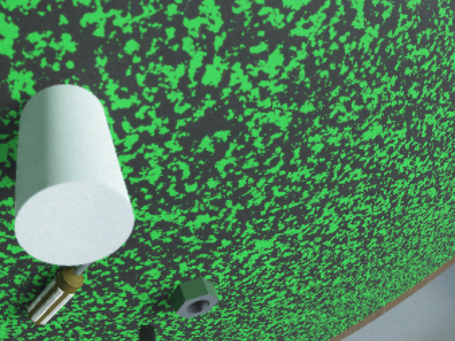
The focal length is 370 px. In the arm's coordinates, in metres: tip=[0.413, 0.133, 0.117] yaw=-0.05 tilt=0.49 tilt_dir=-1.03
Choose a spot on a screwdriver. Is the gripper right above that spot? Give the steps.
Screwdriver: at (57, 294)
Where the gripper would land: (49, 249)
Gap right in the picture: about -0.003 m
Gap up in the picture: about -0.021 m
Picture right, in the arm's axes = (cos(yaw), sin(yaw)) = (cos(-0.05), sin(-0.05)) = (0.999, -0.050)
Picture up, in the arm's axes = (-sin(yaw), cos(yaw)) = (0.050, 0.999)
Move = gap right * picture right + gap up * picture up = -0.003 * (0.999, -0.050) + (-0.021) * (0.050, 0.999) = (-0.004, -0.021) m
Goal = tip + move = (0.413, 0.133) + (-0.004, -0.021) = (0.409, 0.112) m
Length of the move = sqrt((-0.004)^2 + (-0.021)^2) = 0.021 m
Lined up (within 0.02 m)? 0.021 >= 0.02, so no
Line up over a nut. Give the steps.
Nut: at (191, 294)
Where the gripper would land: (49, 249)
Gap right in the picture: about 0.071 m
Gap up in the picture: about -0.058 m
Picture right, in the arm's axes = (cos(yaw), sin(yaw)) = (cos(-0.05), sin(-0.05)) = (0.999, -0.050)
Picture up, in the arm's axes = (-sin(yaw), cos(yaw)) = (0.050, 0.999)
Move = gap right * picture right + gap up * picture up = 0.071 * (0.999, -0.050) + (-0.058) * (0.050, 0.999) = (0.068, -0.061) m
Goal = tip + move = (0.413, 0.133) + (0.068, -0.061) = (0.481, 0.072) m
Length of the move = sqrt(0.068^2 + (-0.061)^2) = 0.091 m
Lined up already (within 0.02 m)? 0.091 >= 0.02, so no
